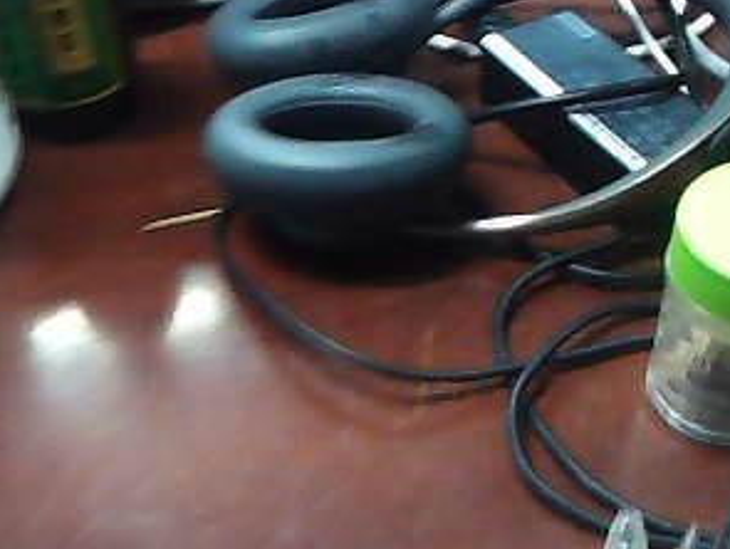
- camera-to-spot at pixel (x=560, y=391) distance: 0.386 metres
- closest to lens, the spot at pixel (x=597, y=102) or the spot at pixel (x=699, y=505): the spot at pixel (x=699, y=505)
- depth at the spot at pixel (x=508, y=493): 0.355 metres
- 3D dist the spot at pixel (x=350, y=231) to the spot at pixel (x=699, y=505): 0.155 metres
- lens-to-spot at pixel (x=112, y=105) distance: 0.501 metres
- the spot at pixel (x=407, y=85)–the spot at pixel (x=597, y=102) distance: 0.078 metres
